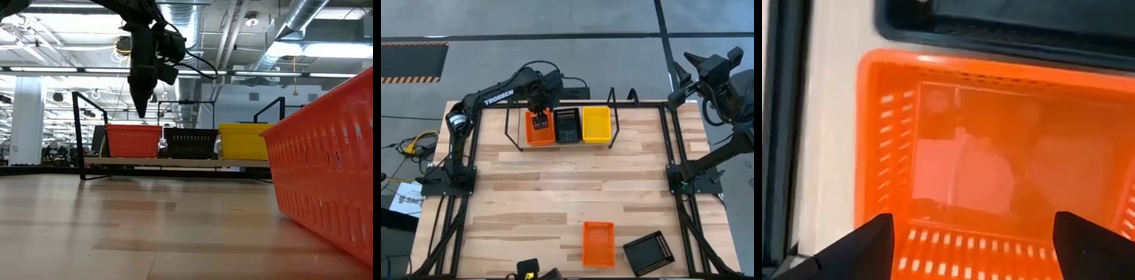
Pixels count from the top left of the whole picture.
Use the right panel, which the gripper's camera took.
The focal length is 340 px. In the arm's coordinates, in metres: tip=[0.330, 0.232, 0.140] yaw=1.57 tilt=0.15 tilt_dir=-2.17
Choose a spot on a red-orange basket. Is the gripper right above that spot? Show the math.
Red-orange basket: at (1055, 188)
Spot straight below the gripper: (980, 153)
Error right in the image ≈ 0.048 m
Error up in the image ≈ -0.023 m
Image right, in the arm's axes = (cos(yaw), sin(yaw)) = (cos(1.57), sin(1.57)) = (0.001, 1.000)
Image up, in the arm's axes = (-sin(yaw), cos(yaw)) = (-1.000, 0.001)
Move = error right × image right + error up × image up = 0.048 × (0.001, 1.000) + (-0.023) × (-1.000, 0.001) = (0.023, 0.048) m
Target = tip + move = (0.330, 0.232) + (0.023, 0.048) = (0.353, 0.280) m
Distance to move = √(0.023² + 0.048²) = 0.053 m
Lined up (within 0.02 m)? 0.053 ≥ 0.02, so no
